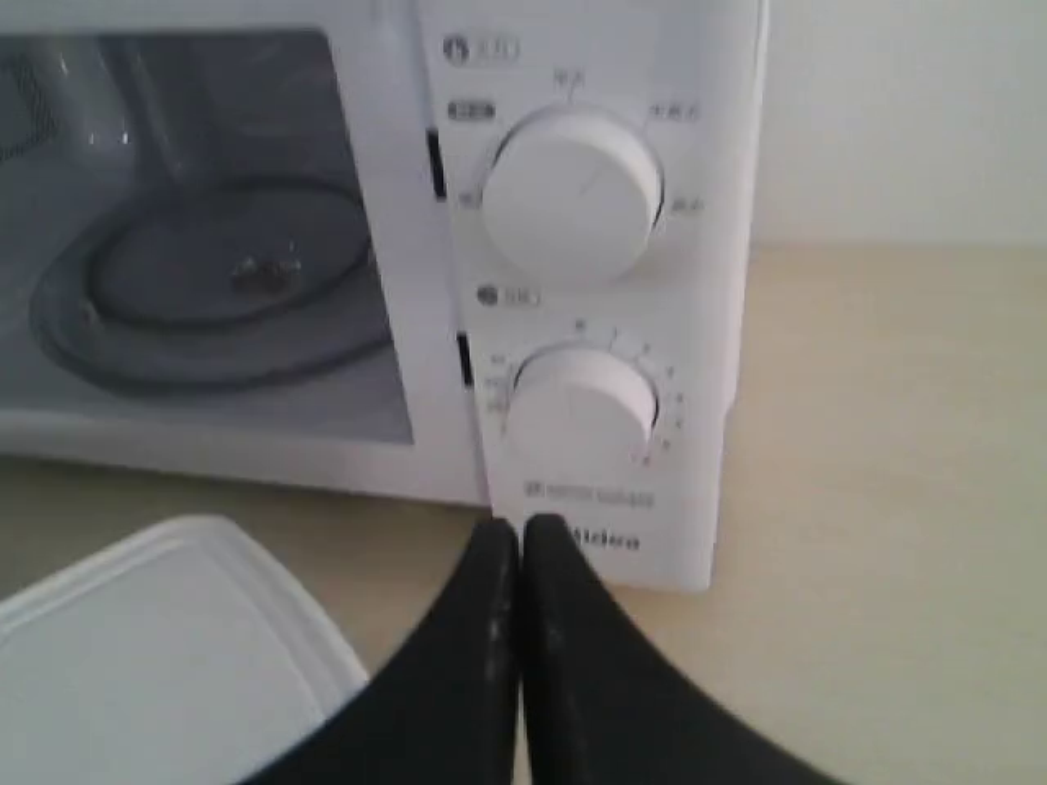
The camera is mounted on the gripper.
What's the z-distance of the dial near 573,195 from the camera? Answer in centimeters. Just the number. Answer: 19.9
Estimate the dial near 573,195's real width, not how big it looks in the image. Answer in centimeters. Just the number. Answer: 4.3
